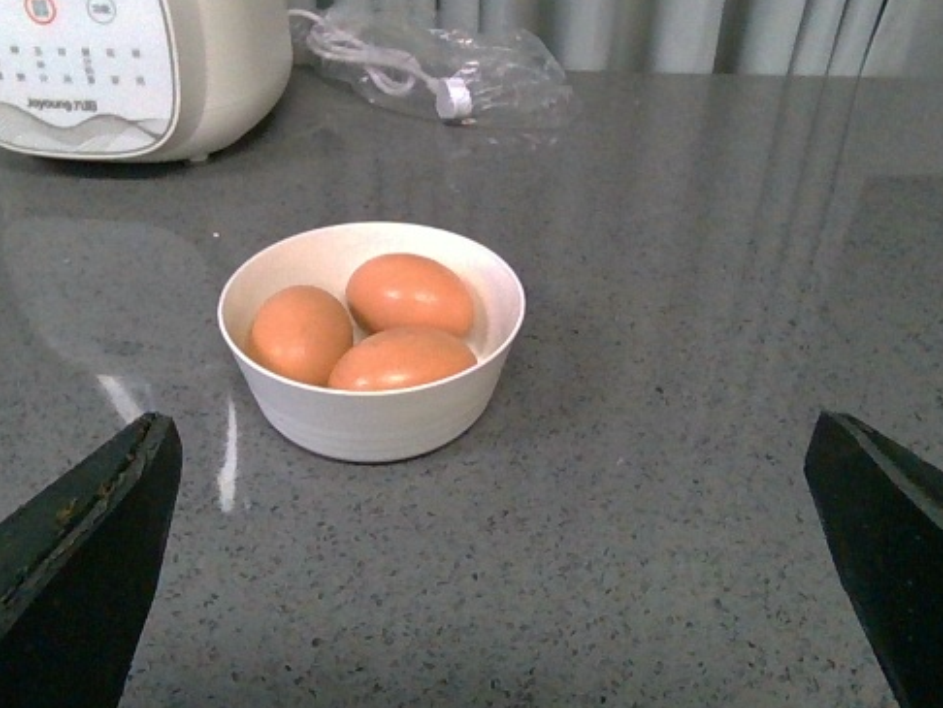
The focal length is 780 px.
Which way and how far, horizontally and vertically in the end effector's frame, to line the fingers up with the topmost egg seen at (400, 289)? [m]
It's 0.016 m left and 0.104 m down.
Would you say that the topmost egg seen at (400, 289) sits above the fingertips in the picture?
Yes.
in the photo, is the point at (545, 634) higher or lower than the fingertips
In the photo, the point at (545, 634) appears lower than the fingertips.
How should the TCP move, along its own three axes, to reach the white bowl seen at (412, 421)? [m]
It's 0.010 m left, 0.114 m down and 0.130 m forward.
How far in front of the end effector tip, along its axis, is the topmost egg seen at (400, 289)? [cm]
Close to 20.1 cm.
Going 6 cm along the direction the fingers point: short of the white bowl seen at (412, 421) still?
Yes.
